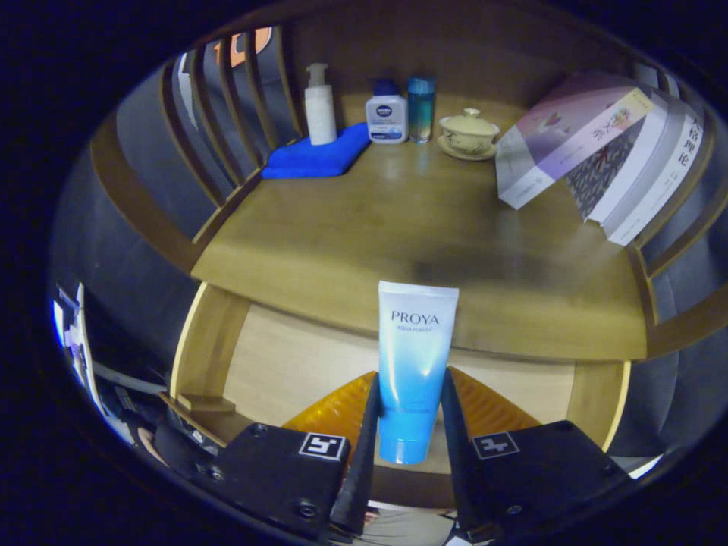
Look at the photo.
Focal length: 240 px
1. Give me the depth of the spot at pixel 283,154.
306 millimeters from the camera.
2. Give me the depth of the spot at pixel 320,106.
285 millimeters from the camera.
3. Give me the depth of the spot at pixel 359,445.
66 millimeters from the camera.
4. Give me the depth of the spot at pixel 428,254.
203 millimeters from the camera.
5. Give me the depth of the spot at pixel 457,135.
252 millimeters from the camera.
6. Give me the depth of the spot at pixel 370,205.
249 millimeters from the camera.
